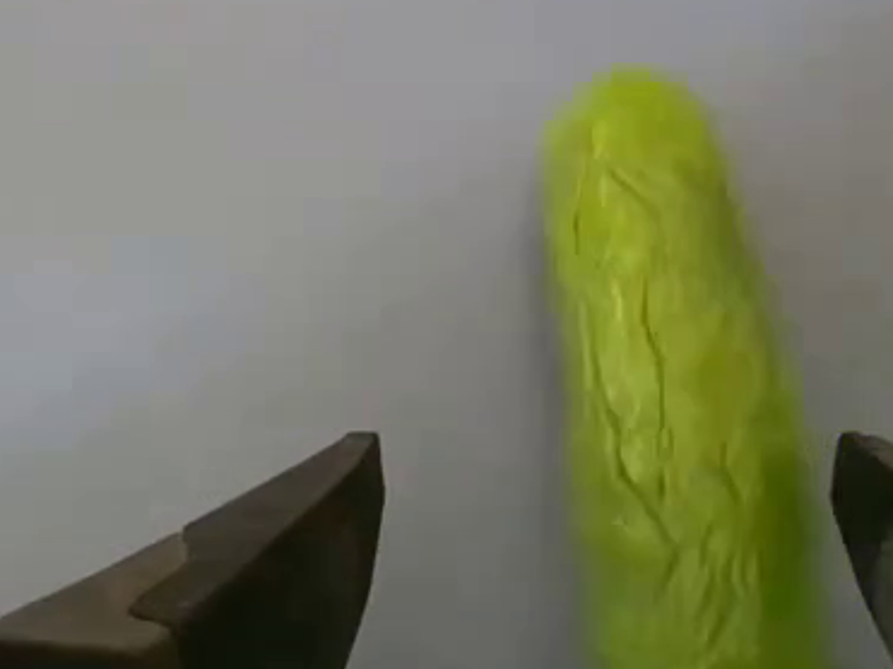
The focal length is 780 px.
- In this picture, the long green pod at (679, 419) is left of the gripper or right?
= right
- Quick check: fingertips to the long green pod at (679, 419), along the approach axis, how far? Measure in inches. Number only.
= 0.4
